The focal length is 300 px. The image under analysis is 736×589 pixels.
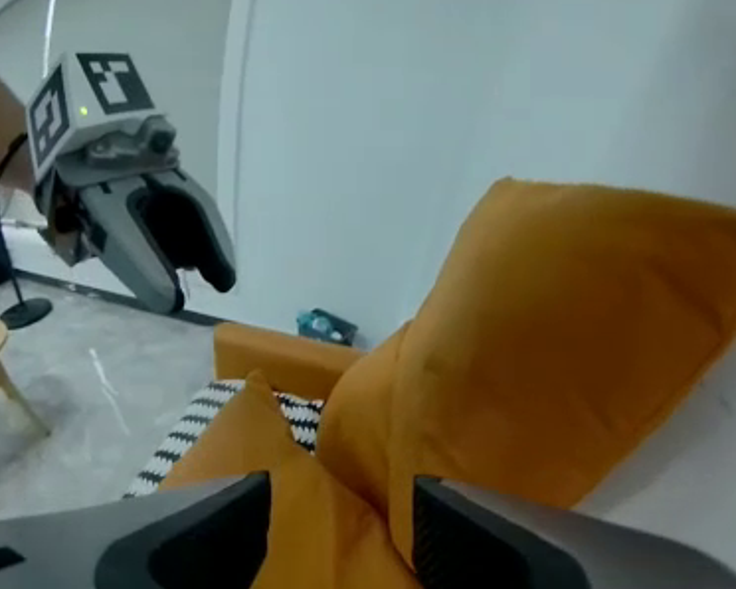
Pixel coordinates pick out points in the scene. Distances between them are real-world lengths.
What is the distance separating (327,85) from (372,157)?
37.2 cm

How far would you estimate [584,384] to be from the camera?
194mm

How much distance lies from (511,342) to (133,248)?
11.34 inches

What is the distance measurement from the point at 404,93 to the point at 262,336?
1126 mm

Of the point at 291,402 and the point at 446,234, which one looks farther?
the point at 446,234

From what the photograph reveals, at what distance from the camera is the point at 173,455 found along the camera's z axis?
0.55 meters

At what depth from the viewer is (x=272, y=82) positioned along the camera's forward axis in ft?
3.85

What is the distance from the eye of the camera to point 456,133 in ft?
3.91

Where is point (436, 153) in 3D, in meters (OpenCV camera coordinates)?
(0.295, -0.605, 1.229)

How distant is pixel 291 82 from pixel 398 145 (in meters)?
0.55

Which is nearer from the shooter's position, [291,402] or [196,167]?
[291,402]

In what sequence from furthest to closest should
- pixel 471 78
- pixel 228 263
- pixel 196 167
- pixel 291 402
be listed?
pixel 196 167
pixel 471 78
pixel 291 402
pixel 228 263

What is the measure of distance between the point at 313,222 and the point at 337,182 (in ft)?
0.70

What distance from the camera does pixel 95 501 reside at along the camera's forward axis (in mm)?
636

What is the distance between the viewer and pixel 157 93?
52.22 inches

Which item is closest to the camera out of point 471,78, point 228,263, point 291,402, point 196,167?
point 228,263

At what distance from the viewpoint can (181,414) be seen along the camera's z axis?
104.3cm

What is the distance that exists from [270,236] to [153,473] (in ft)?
3.78

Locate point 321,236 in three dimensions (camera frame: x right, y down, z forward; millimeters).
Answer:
(-217, -279, 1399)

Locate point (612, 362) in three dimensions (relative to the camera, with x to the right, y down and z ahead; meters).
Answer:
(0.178, 0.045, 0.183)

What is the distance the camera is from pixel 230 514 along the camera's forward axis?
63 mm

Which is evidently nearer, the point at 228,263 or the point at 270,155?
the point at 228,263

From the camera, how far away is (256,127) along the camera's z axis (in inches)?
49.27
